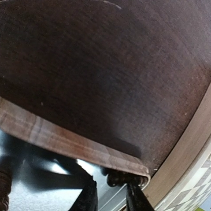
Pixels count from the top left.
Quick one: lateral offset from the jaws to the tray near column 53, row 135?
Left by 25 millimeters

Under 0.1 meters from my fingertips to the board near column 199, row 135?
Yes

